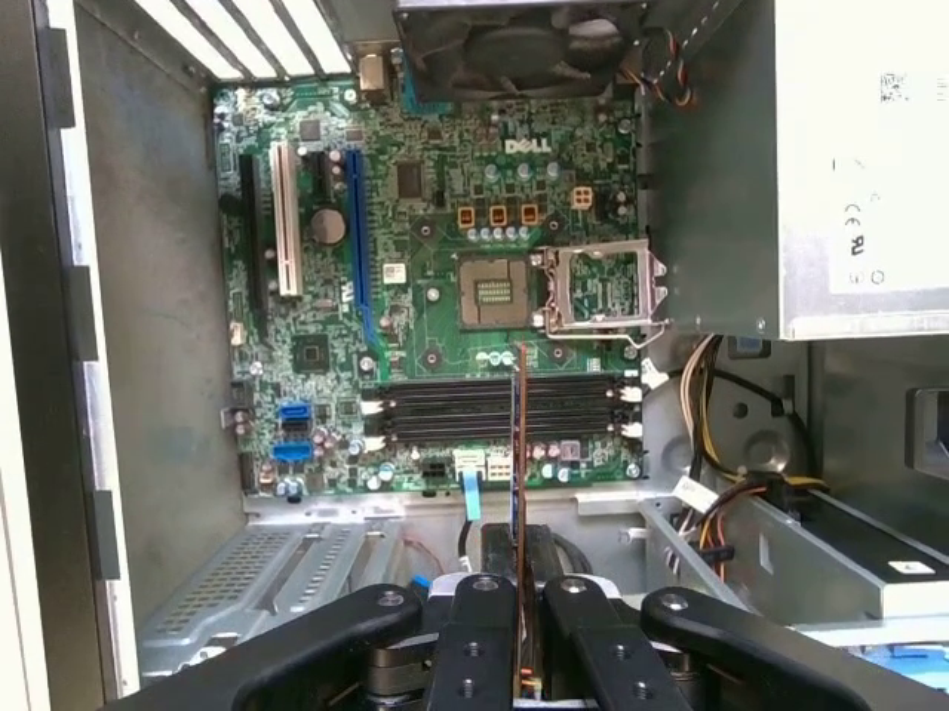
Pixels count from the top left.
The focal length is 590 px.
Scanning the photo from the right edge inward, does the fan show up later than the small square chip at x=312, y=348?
No
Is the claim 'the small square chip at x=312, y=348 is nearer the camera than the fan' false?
Yes
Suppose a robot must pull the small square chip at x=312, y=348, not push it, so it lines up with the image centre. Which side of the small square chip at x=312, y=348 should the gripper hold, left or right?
Right
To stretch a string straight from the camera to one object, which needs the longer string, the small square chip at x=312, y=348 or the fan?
The small square chip
